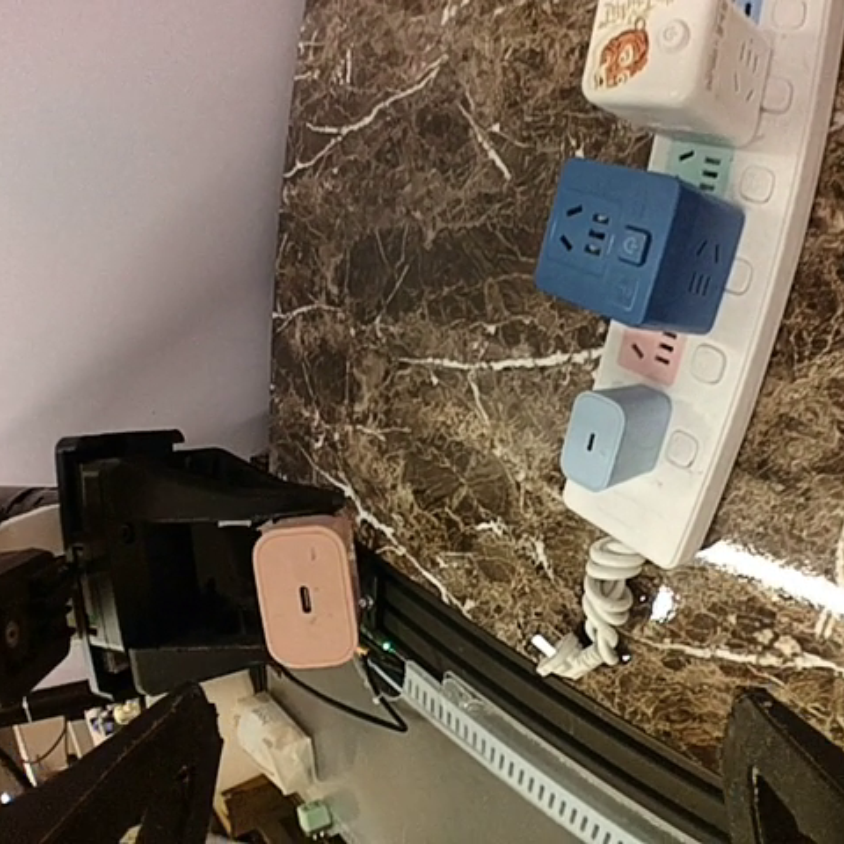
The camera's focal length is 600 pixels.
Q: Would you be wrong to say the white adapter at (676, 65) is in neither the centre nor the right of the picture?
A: Yes.
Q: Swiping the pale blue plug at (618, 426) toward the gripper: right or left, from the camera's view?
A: Left.
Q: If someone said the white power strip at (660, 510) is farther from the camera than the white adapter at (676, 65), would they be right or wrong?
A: Right.
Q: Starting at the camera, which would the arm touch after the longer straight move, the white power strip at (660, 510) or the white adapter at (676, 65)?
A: The white power strip.
